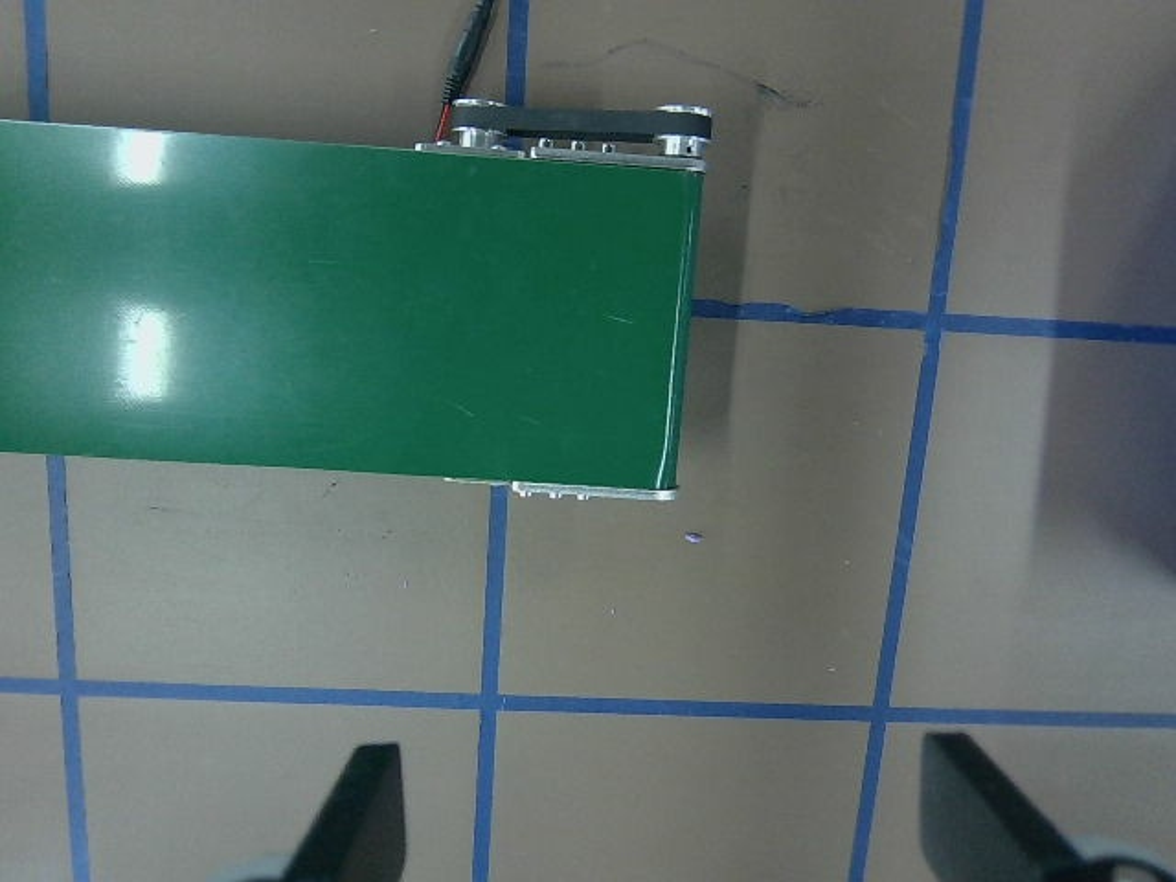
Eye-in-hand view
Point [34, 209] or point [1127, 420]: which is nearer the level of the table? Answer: point [1127, 420]
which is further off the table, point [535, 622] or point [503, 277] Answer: point [503, 277]
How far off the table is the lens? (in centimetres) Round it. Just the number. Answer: 47
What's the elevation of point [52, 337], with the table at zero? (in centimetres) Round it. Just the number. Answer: 7
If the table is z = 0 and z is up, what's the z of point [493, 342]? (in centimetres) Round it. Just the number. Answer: 7
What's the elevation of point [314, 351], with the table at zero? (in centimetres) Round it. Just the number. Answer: 7
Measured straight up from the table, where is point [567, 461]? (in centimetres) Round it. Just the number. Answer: 7
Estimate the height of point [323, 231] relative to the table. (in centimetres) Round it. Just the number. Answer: 7
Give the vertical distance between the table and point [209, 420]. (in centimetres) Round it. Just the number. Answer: 7
